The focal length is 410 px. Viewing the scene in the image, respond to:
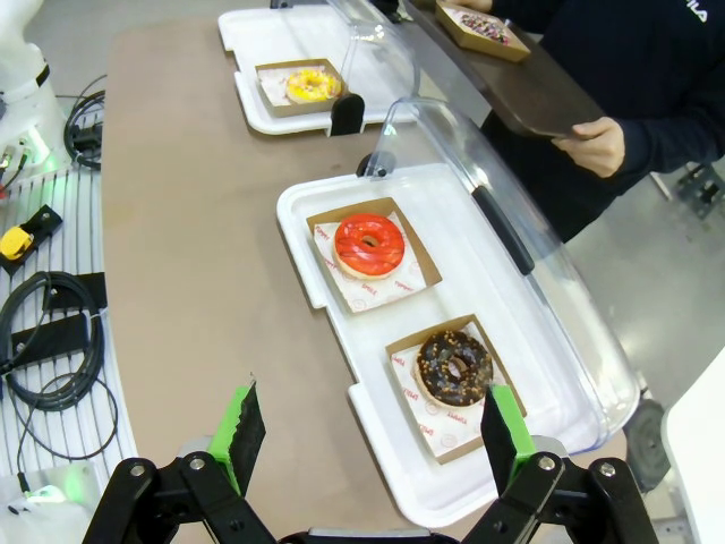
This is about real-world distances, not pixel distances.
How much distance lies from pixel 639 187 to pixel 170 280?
2972 millimetres

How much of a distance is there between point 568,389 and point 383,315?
277mm

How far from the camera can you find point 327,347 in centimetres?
46.8

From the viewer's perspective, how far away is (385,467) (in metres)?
0.393

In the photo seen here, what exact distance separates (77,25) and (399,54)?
10.158 ft

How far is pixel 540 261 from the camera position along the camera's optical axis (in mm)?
365

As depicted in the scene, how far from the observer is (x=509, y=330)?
1.723ft

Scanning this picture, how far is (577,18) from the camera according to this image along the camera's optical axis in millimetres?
554

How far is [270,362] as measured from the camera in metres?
0.446

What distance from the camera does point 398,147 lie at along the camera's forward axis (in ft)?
1.754

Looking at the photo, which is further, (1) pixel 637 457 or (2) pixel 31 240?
(1) pixel 637 457

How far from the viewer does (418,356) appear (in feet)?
1.480

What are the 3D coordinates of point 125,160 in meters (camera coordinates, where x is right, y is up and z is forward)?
(-0.367, 0.186, 0.537)

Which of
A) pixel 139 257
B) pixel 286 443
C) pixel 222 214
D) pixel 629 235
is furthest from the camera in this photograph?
pixel 629 235

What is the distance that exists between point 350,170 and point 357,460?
16.25 inches

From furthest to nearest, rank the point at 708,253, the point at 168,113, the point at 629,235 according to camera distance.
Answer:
the point at 708,253 > the point at 629,235 > the point at 168,113

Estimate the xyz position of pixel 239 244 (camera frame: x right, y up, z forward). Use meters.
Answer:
(-0.160, 0.048, 0.509)

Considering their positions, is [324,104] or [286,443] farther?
[324,104]

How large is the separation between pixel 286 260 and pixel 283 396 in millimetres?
173

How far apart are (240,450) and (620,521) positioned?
0.099 m

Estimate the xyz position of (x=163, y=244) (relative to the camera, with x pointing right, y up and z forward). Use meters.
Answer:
(-0.259, 0.048, 0.486)

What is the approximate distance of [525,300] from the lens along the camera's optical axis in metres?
0.548
